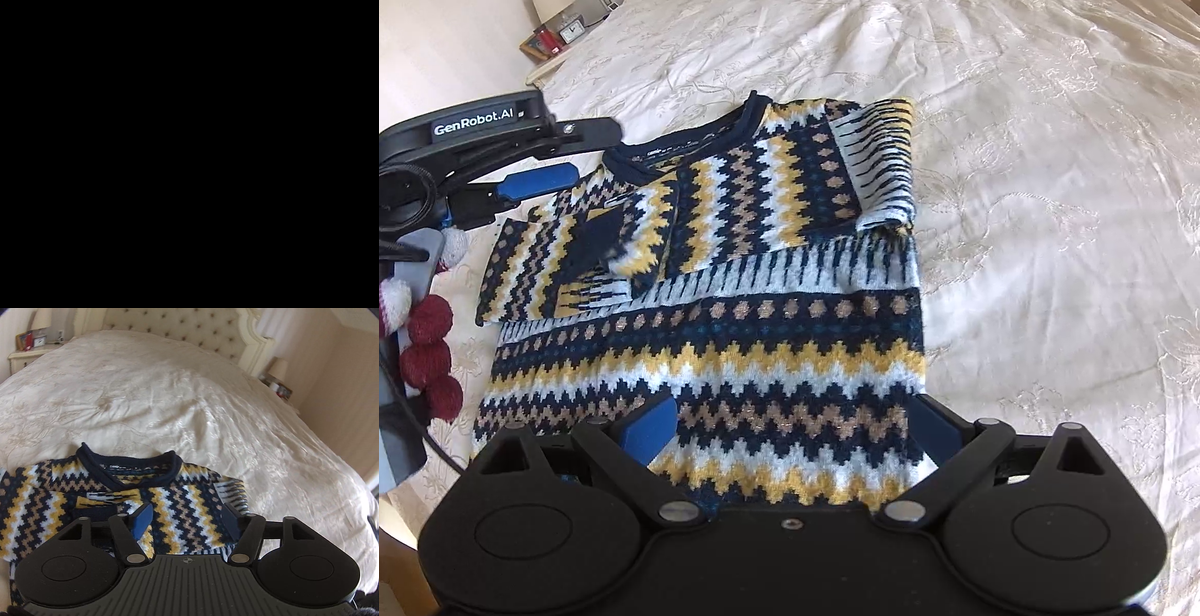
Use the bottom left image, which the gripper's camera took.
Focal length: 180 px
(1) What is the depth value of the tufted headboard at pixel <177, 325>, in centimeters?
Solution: 113.7 centimeters
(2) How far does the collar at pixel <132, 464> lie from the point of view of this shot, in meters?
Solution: 0.320 meters
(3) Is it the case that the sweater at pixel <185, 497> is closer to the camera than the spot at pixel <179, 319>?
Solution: Yes
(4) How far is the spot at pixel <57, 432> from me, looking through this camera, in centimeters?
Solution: 29.6 centimeters
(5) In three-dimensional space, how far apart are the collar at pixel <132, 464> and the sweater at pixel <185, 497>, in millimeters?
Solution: 115 millimeters
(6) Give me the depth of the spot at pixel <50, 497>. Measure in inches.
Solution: 7.8 inches
